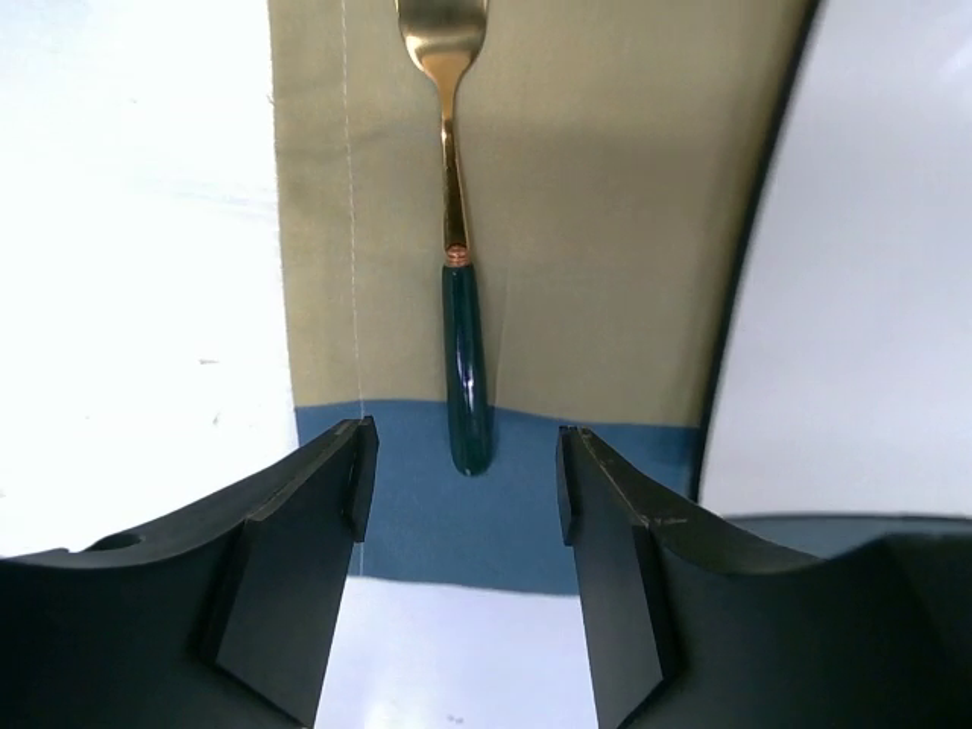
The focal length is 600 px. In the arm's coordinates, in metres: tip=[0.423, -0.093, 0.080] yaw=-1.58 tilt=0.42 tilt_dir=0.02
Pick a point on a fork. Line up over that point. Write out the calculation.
Fork: at (453, 228)
Where the gripper would land: (471, 342)
Error right in the image ≈ -0.005 m
Error up in the image ≈ 0.038 m
Image right, in the arm's axes = (cos(yaw), sin(yaw)) = (cos(-1.58), sin(-1.58)) = (-0.009, -1.000)
Image up, in the arm's axes = (-sin(yaw), cos(yaw)) = (1.000, -0.009)
Move = error right × image right + error up × image up = -0.005 × (-0.009, -1.000) + 0.038 × (1.000, -0.009) = (0.038, 0.005) m
Target = tip + move = (0.423, -0.093) + (0.038, 0.005) = (0.461, -0.088) m
Length of the move = √(0.038² + 0.005²) = 0.038 m
Lined up already (within 0.02 m)? 0.038 ≥ 0.02, so no
